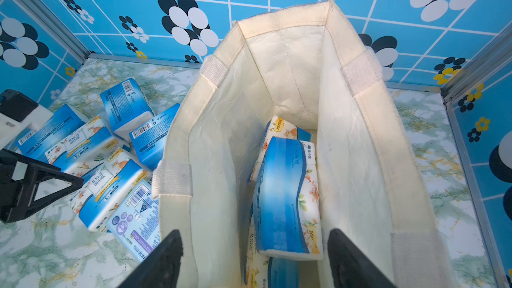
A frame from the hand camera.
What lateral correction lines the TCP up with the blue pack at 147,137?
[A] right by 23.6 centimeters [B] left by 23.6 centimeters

B

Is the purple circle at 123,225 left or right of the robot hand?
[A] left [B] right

A

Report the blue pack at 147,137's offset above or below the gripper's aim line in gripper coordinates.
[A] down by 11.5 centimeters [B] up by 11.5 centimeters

A

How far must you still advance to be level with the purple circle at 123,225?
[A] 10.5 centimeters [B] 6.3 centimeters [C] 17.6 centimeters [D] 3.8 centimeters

C

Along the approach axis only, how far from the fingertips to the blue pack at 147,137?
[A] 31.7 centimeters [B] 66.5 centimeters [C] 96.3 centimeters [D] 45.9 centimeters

A

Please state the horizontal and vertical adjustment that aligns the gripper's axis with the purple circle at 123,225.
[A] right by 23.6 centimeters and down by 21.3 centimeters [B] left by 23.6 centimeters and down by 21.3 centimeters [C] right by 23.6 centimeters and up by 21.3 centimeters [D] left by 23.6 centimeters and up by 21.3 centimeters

B

